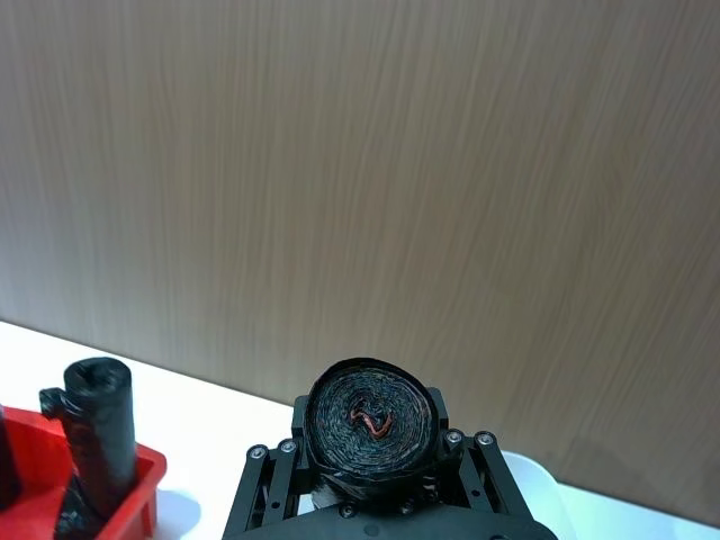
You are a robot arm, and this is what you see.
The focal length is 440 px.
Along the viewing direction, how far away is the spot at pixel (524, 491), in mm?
342
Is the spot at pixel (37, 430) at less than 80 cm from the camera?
Yes.
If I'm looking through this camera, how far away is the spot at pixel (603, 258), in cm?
36.6
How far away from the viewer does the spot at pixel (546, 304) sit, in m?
0.395
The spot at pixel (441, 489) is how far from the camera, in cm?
13.3
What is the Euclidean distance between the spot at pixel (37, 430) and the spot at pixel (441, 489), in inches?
14.6
